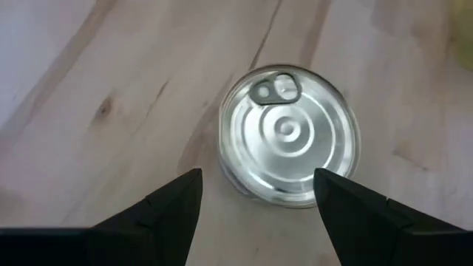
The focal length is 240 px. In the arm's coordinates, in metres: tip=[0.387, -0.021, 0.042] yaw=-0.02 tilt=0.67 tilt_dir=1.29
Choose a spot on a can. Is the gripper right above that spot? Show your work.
Can: pixel (287, 133)
Going straight down, the gripper lands at: (251, 181)
Offset right in the picture ~ 0.021 m
Offset up in the picture ~ 0.027 m
Picture right, in the arm's axes = (cos(yaw), sin(yaw)) = (cos(-0.02), sin(-0.02)) = (1.000, -0.020)
Picture up, in the arm's axes = (-sin(yaw), cos(yaw)) = (0.020, 1.000)
Move = offset right * picture right + offset up * picture up = 0.021 * (1.000, -0.020) + 0.027 * (0.020, 1.000) = (0.022, 0.027) m
Target = tip + move = (0.387, -0.021) + (0.022, 0.027) = (0.409, 0.006) m
Distance to move = sqrt(0.022**2 + 0.027**2) = 0.035 m
Lined up (within 0.02 m)? 0.035 >= 0.02, so no
